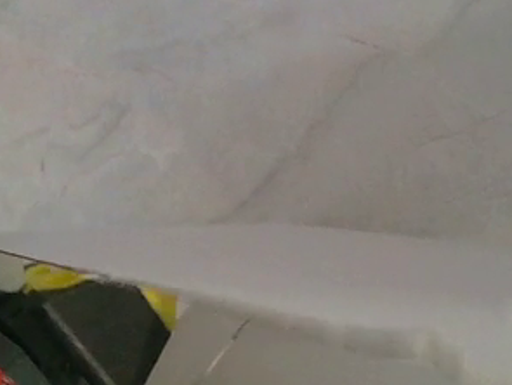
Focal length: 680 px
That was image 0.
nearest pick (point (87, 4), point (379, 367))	Point (379, 367)
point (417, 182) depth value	32 cm
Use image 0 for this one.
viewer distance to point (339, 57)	37 cm
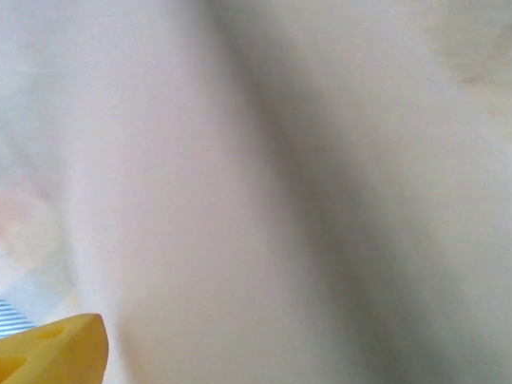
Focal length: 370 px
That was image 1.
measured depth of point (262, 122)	13 cm
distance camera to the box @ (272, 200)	15 cm
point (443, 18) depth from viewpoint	9 cm
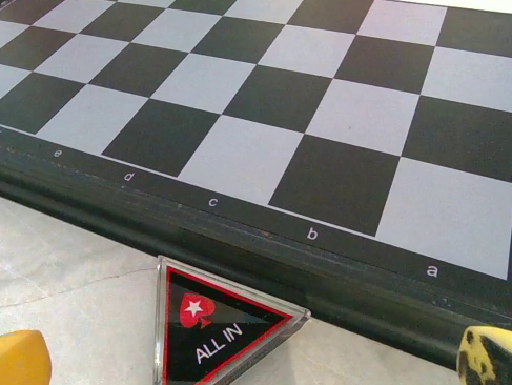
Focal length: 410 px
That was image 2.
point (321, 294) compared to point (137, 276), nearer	Point (321, 294)
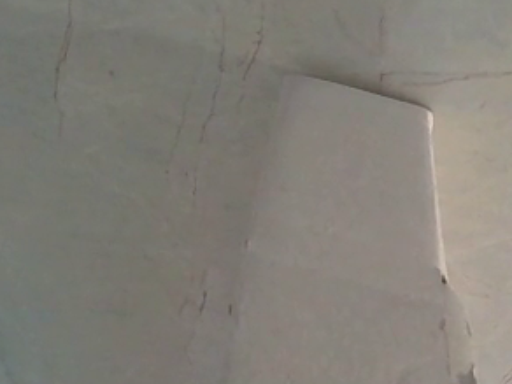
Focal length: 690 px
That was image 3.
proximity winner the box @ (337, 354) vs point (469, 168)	The box @ (337, 354)
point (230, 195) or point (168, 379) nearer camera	Point (230, 195)
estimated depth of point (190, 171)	15 cm
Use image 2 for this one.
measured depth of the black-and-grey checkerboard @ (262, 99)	19 cm
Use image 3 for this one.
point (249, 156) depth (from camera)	15 cm
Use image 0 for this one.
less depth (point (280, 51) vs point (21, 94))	Point (280, 51)
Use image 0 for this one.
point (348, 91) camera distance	36 cm
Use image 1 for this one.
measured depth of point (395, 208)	13 cm
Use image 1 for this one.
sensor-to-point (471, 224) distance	12 cm
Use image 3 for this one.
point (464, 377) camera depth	8 cm
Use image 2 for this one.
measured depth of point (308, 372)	15 cm
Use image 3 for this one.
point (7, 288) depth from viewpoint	20 cm
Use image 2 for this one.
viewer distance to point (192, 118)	19 cm
